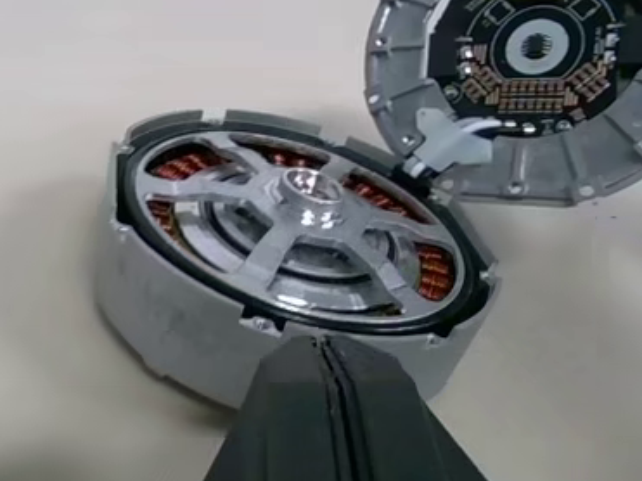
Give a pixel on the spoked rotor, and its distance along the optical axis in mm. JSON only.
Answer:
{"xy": [307, 222], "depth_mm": 159}

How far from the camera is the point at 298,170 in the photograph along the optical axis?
0.169 meters

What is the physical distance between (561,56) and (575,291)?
0.289ft

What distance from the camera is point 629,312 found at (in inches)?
9.39

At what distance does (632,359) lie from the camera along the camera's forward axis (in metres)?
0.214

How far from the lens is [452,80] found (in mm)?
192

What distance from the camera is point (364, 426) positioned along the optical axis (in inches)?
2.69

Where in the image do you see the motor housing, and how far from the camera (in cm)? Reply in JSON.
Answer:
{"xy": [288, 274], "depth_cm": 14.8}

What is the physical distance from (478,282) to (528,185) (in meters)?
0.035

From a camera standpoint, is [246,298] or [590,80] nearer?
[246,298]

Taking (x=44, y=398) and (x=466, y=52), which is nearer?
(x=44, y=398)

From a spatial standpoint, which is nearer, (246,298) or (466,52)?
(246,298)

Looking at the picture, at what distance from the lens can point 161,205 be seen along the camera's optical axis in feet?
0.495

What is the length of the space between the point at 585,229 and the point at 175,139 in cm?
18.1

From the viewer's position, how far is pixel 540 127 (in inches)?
7.26

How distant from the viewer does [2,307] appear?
15.1cm

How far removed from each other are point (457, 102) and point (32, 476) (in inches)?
5.50

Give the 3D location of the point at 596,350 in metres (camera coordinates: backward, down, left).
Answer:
(-0.211, 0.033, -0.082)

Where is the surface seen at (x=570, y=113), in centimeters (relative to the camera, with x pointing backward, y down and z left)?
(-18.3, -3.2, -6.3)

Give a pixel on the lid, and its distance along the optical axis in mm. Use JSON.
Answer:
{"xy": [559, 38], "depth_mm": 183}
